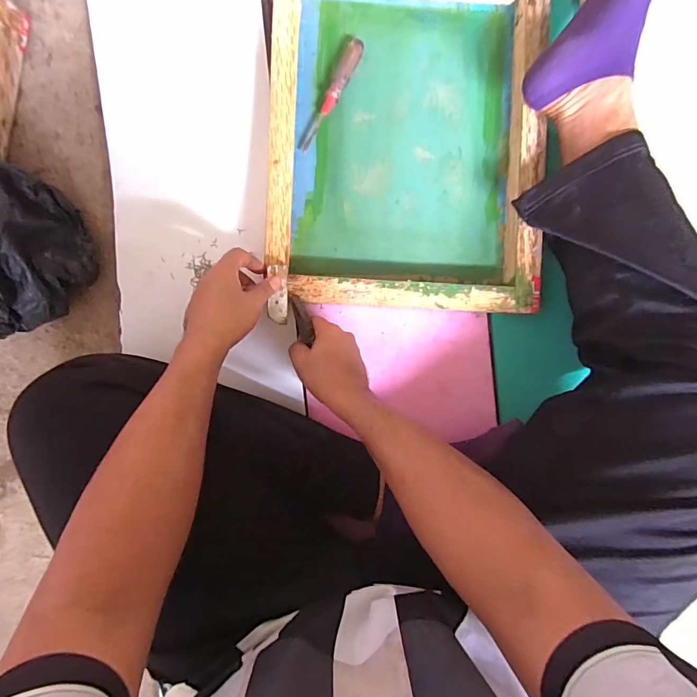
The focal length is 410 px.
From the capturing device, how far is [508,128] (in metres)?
0.58

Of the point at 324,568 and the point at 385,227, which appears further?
the point at 385,227

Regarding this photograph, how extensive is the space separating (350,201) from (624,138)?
0.33m

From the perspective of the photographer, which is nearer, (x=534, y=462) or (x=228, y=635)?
(x=228, y=635)

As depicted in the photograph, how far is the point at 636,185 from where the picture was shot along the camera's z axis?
498 mm

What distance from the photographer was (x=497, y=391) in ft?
2.03

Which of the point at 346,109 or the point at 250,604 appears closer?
the point at 250,604

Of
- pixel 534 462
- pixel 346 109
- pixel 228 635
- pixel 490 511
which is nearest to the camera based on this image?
pixel 490 511

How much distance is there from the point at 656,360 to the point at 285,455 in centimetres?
43.1

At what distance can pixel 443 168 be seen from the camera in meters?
0.58

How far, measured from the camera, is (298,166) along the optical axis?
0.55 meters

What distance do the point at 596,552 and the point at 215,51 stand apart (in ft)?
2.46

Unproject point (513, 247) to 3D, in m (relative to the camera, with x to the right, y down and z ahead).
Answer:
(0.228, -0.144, 0.585)

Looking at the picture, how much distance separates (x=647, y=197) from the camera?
496 mm

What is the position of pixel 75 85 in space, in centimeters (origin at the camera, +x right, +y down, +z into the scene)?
(-37.5, -36.2, 51.6)

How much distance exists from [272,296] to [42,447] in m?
0.29

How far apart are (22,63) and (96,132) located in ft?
0.40

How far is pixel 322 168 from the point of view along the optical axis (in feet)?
1.83

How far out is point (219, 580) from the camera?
464 millimetres

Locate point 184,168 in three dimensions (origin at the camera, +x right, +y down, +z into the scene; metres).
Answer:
(-0.227, -0.249, 0.537)

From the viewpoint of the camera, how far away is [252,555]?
0.49 metres

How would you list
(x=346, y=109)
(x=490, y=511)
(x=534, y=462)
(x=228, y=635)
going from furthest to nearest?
(x=346, y=109)
(x=534, y=462)
(x=228, y=635)
(x=490, y=511)

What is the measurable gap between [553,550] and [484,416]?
0.26 metres
